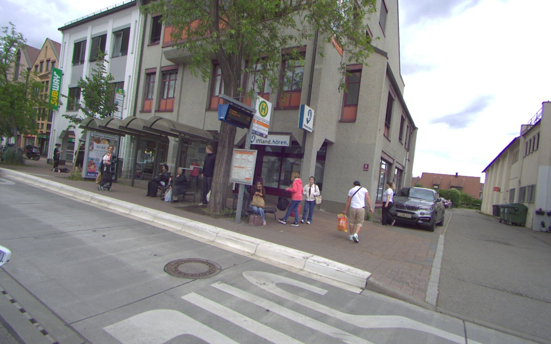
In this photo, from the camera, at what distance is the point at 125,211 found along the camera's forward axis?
7.40 metres

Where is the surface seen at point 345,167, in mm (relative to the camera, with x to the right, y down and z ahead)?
(2982, -501, 12382)

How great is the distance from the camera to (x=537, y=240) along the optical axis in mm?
11923

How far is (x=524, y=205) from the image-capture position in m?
18.2

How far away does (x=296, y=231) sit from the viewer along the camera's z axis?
7.67 m

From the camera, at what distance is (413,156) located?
77.3ft

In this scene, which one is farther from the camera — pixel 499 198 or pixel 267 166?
pixel 499 198

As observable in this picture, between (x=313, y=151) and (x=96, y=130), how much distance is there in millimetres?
9723

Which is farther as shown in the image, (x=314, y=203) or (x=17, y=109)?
(x=17, y=109)

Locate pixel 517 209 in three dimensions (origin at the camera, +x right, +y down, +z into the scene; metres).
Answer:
(15.58, 1.86, 18.31)

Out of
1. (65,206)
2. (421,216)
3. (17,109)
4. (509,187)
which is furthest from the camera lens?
(509,187)

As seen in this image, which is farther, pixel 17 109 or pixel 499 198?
pixel 499 198

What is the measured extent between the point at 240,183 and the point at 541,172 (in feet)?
59.9

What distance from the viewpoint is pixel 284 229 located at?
7.71 meters

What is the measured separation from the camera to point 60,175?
14788 mm

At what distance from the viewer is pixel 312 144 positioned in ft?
35.2

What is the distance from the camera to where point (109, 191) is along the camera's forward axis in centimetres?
1014

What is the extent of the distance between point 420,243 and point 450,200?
1974 inches

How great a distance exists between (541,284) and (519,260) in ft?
7.65

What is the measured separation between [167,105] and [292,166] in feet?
25.6

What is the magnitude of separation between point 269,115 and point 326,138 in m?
4.28

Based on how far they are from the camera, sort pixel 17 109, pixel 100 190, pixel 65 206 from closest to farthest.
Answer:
pixel 65 206, pixel 100 190, pixel 17 109

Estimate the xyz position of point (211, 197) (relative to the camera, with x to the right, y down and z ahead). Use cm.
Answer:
(-204, 54, 880)
